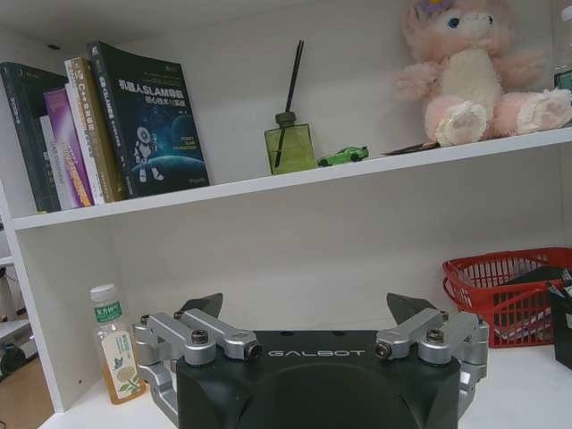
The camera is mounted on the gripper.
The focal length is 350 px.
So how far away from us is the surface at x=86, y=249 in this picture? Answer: 0.723 m
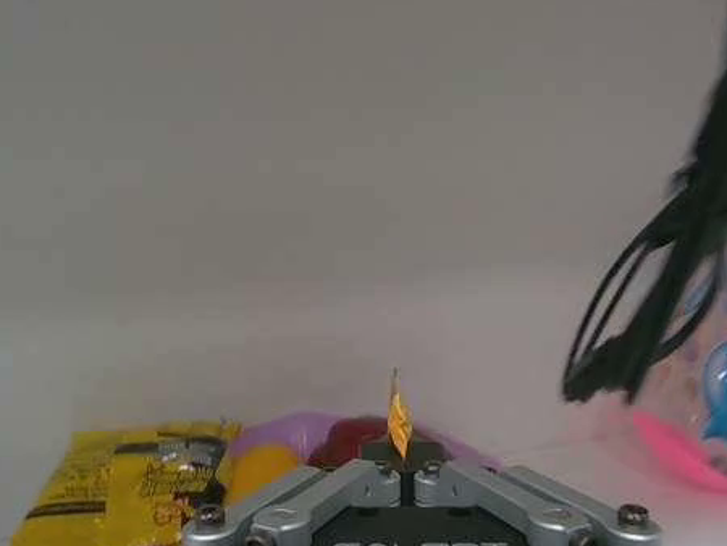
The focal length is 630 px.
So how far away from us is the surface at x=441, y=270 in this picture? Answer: 0.422 m
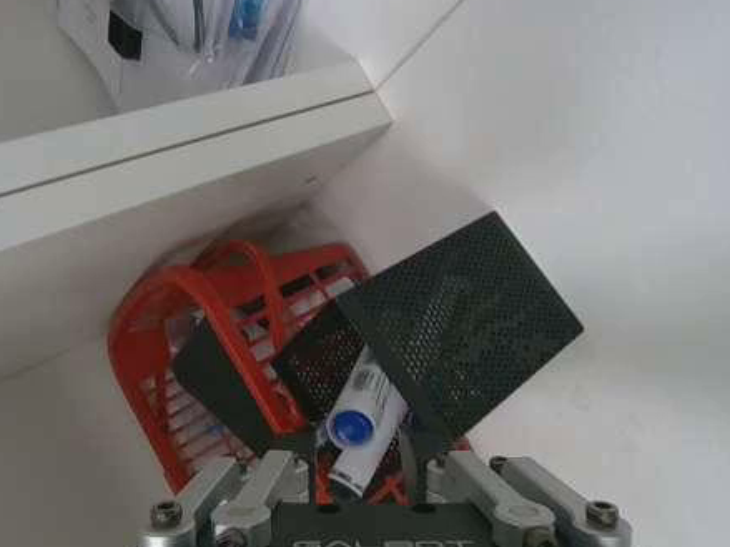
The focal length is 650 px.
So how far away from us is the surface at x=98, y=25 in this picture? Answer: 0.474 m
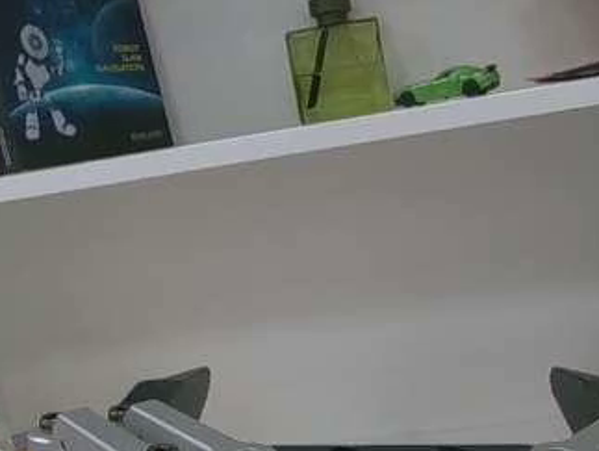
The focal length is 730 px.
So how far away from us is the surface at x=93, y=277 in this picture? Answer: 0.818 m
